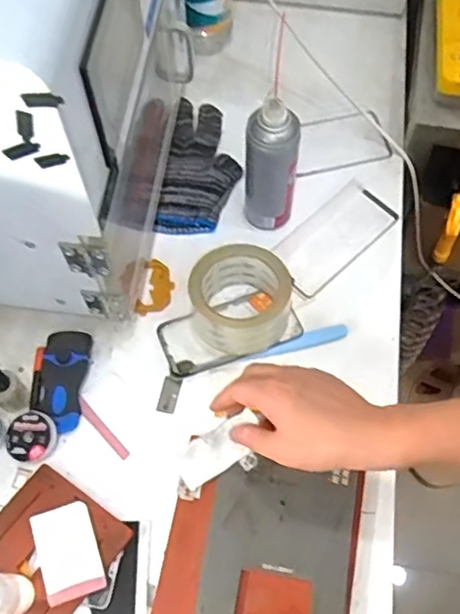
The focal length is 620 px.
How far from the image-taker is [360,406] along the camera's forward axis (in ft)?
1.484

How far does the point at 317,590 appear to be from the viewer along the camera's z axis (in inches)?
20.30

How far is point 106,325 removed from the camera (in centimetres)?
64.6

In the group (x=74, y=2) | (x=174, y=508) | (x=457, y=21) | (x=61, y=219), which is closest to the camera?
(x=74, y=2)

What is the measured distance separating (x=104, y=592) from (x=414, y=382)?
0.995m

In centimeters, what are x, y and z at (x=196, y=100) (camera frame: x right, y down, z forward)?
(-3.9, -24.3, 78.7)

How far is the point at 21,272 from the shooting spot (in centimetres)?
57.5

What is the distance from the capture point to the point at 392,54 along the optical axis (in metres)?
0.827

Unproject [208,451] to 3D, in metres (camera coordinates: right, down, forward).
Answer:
(-0.020, 0.137, 0.577)

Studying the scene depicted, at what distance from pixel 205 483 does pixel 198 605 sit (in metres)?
0.107

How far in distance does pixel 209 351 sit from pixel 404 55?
0.481 metres

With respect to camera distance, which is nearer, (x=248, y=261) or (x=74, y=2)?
(x=74, y=2)

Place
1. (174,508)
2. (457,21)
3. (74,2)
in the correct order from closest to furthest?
(74,2), (174,508), (457,21)

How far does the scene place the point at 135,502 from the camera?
1.848 ft

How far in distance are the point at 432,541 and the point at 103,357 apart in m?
0.851

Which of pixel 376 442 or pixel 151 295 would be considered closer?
pixel 376 442

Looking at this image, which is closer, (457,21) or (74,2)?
(74,2)

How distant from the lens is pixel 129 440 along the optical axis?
59.2 cm

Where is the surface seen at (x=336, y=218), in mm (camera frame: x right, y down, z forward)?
(121, -96, 713)

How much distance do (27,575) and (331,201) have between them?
1.626 ft

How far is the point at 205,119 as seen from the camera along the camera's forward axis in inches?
30.12

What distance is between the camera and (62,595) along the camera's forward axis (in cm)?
51.7

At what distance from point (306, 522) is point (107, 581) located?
183mm
